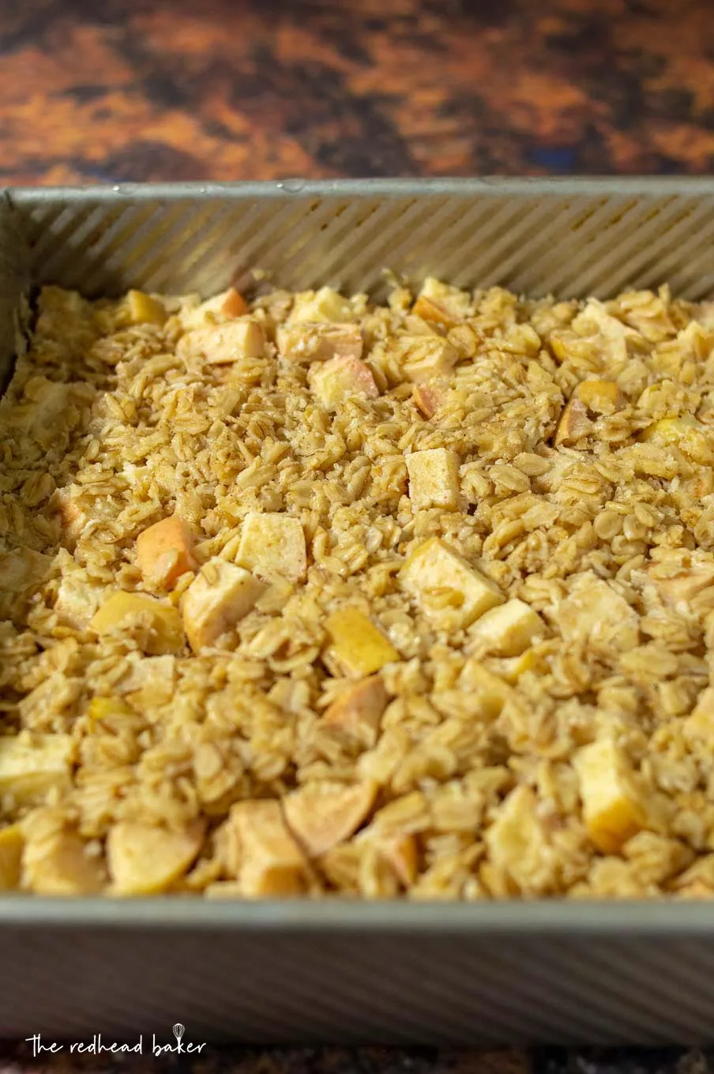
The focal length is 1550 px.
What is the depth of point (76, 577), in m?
0.30
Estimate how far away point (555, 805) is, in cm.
25.6
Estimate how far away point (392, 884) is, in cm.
24.7
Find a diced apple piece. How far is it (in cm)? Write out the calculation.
Location: (609, 795)
Endpoints: (598, 740), (620, 849)
Size in the image = sqrt((620 - 598)^2 + (849 - 740)^2) = 111 px
Real size: about 1.8 cm
Depth = focal length * real size / size in the image = 1550 * 1.8 / 111 = 25.1 cm
